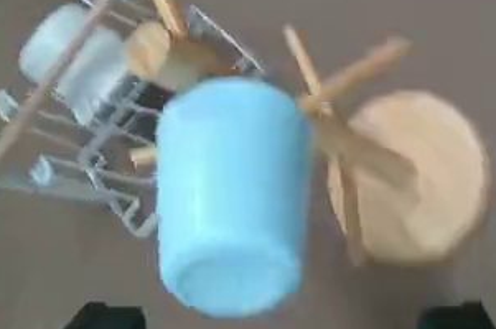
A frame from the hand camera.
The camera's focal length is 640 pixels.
the pale blue IKEA cup width estimate (cm)	6.4
the pale blue IKEA cup actual length (cm)	10.4
